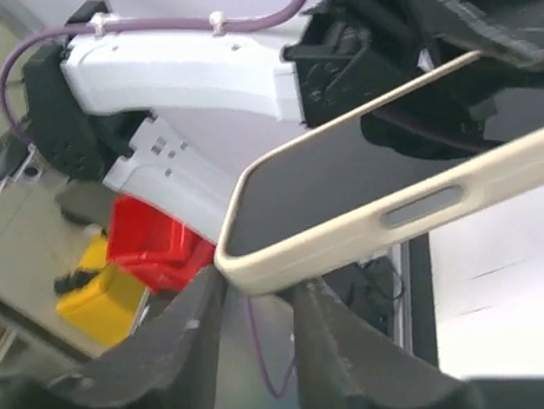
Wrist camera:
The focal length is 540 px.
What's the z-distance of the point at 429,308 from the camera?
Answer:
22.6 in
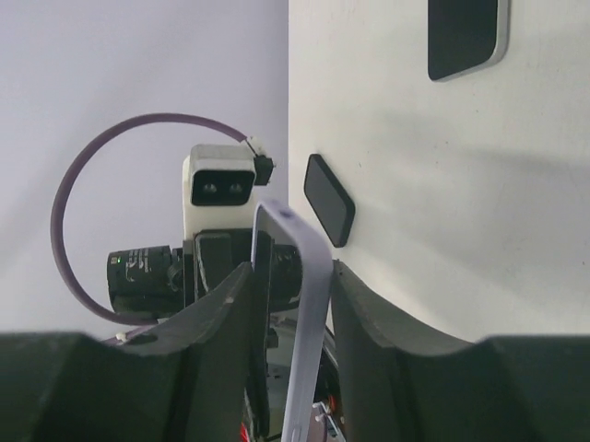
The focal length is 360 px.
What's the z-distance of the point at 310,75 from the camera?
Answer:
21.7 in
